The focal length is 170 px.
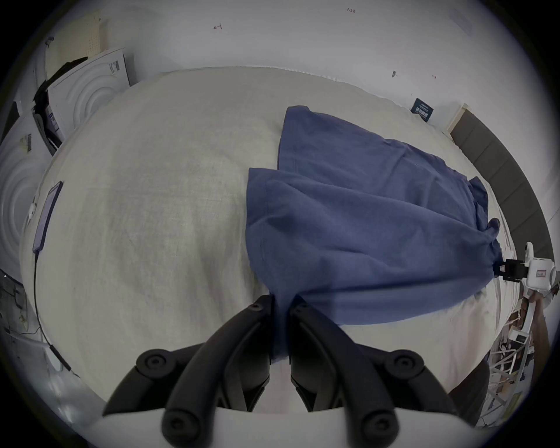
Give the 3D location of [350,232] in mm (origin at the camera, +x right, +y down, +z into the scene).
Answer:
(67, 7, 151)

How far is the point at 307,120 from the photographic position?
9.20 inches

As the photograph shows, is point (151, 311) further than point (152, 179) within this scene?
No

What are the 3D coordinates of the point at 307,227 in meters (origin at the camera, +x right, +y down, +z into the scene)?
(0.023, 0.002, 0.139)

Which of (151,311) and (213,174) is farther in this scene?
(213,174)

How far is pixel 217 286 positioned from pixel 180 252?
46 millimetres

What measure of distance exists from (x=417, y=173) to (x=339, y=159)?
0.539ft

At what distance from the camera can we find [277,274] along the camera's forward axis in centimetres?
12.1

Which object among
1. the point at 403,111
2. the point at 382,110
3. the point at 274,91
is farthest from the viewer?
the point at 403,111

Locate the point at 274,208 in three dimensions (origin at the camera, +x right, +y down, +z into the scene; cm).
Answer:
(-0.5, -1.4, 14.6)

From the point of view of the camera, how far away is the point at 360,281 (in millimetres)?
133

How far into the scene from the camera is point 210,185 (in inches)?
6.38

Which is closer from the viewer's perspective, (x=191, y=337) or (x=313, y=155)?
(x=191, y=337)

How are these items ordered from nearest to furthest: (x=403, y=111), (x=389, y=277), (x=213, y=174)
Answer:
1. (x=389, y=277)
2. (x=213, y=174)
3. (x=403, y=111)

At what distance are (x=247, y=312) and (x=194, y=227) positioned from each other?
0.318 ft

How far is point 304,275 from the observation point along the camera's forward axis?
122 millimetres

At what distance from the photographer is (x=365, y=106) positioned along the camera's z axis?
0.375 m

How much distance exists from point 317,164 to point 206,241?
0.153m

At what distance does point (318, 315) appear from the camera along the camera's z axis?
77mm

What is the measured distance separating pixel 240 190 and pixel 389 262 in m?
0.172

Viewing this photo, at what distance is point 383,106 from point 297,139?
1.846 feet

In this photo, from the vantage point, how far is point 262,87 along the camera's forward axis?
0.323 m

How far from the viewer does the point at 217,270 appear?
0.415ft
